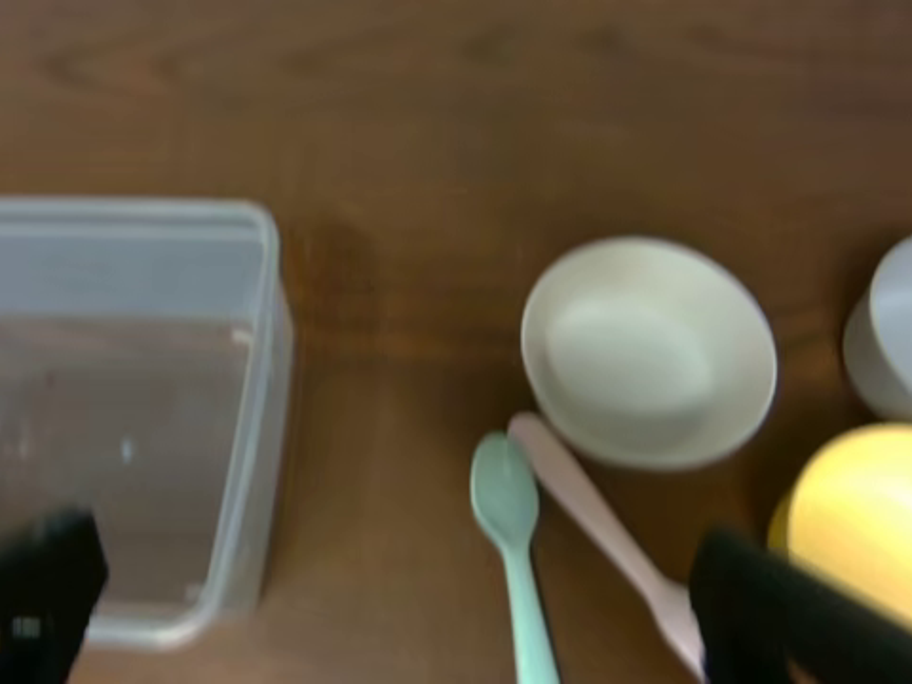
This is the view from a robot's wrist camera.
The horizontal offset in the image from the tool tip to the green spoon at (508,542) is 0.058 meters right.
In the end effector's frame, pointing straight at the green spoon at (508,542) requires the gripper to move down.
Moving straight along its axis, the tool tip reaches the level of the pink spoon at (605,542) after 0.162 meters.
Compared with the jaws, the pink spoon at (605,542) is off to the right.
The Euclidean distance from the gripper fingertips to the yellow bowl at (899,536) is 0.319 meters.
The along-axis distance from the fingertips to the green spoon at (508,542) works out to 0.162 meters.
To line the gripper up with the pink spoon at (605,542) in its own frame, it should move 0.106 meters right and 0.144 meters down.
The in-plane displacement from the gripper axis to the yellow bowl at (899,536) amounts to 0.243 meters right and 0.135 meters down.
